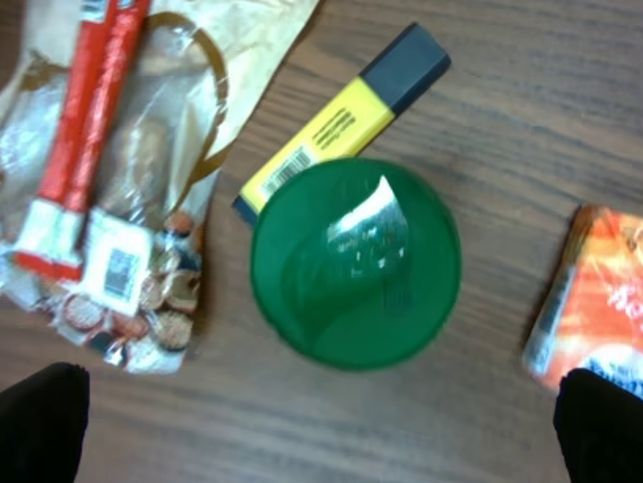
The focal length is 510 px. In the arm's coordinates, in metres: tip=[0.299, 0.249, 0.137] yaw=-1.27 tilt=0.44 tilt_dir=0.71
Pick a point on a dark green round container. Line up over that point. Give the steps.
Dark green round container: at (372, 335)
Where the gripper would land: (361, 316)
Error right in the picture ≈ 0.004 m
Error up in the picture ≈ -0.005 m
Picture right, in the arm's axes = (cos(yaw), sin(yaw)) = (cos(-1.27), sin(-1.27)) = (0.296, -0.955)
Picture up, in the arm's axes = (-sin(yaw), cos(yaw)) = (0.955, 0.296)
Move = error right * picture right + error up * picture up = 0.004 * (0.296, -0.955) + (-0.005) * (0.955, 0.296) = (-0.004, -0.005) m
Target = tip + move = (0.299, 0.249) + (-0.004, -0.005) = (0.295, 0.244) m
Length of the move = sqrt((-0.004)^2 + (-0.005)^2) = 0.006 m
Lined up to begin with (within 0.02 m)? 0.006 < 0.02, so yes
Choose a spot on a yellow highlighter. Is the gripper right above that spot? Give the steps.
Yellow highlighter: at (412, 63)
Where the gripper would land: (361, 316)
Error right in the picture ≈ 0.013 m
Error up in the picture ≈ 0.091 m
Picture right, in the arm's axes = (cos(yaw), sin(yaw)) = (cos(-1.27), sin(-1.27)) = (0.296, -0.955)
Picture up, in the arm's axes = (-sin(yaw), cos(yaw)) = (0.955, 0.296)
Move = error right * picture right + error up * picture up = 0.013 * (0.296, -0.955) + 0.091 * (0.955, 0.296) = (0.091, 0.015) m
Target = tip + move = (0.299, 0.249) + (0.091, 0.015) = (0.390, 0.264) m
Length of the move = sqrt(0.091^2 + 0.015^2) = 0.092 m
Lined up (within 0.02 m)? 0.092 >= 0.02, so no
